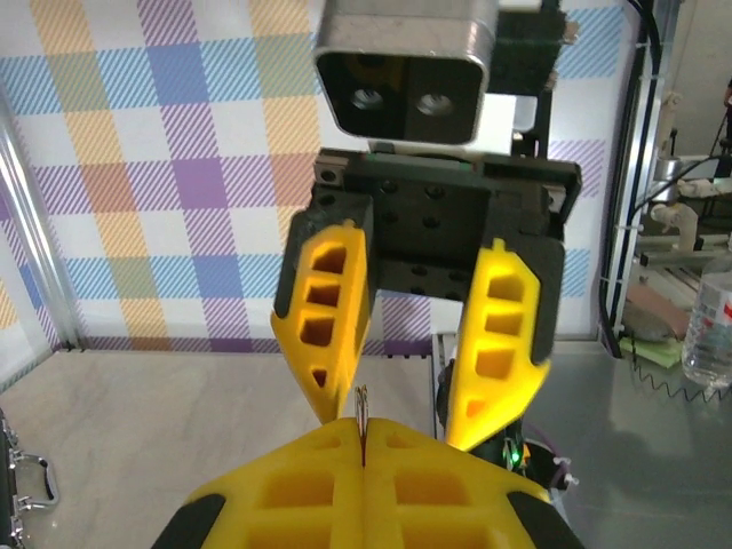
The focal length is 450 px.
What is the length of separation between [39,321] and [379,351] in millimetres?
665

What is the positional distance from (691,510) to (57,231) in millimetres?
1059

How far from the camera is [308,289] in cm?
14.9

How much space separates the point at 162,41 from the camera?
698mm

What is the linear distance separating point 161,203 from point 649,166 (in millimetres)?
798

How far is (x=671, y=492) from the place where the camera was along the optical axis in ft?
1.618

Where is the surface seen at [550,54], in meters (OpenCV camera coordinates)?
(0.044, -0.051, 0.102)

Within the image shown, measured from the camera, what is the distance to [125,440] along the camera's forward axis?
62.3 centimetres

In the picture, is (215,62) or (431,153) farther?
(215,62)

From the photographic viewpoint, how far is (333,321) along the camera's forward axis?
0.481ft

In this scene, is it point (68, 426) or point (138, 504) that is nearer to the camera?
point (138, 504)

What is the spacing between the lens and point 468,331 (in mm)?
137

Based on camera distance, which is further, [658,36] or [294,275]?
[658,36]

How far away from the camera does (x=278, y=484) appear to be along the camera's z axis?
71 millimetres

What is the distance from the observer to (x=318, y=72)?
0.113 meters

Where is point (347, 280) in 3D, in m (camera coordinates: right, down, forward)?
(-0.004, 0.002, 0.147)

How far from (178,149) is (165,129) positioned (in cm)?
3.7

